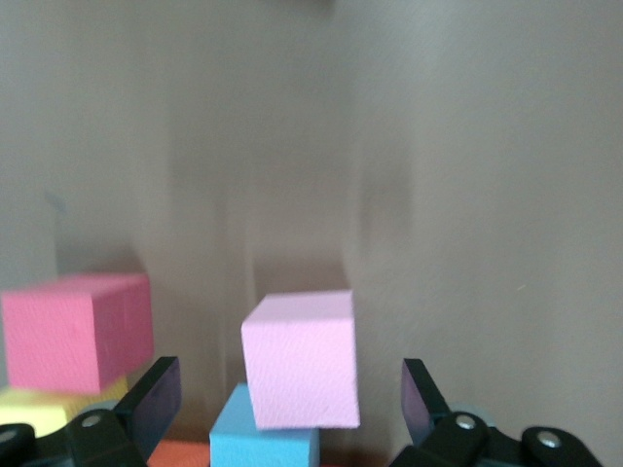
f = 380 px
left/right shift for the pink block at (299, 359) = 2 millimeters to the right
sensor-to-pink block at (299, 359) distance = 200 millimeters
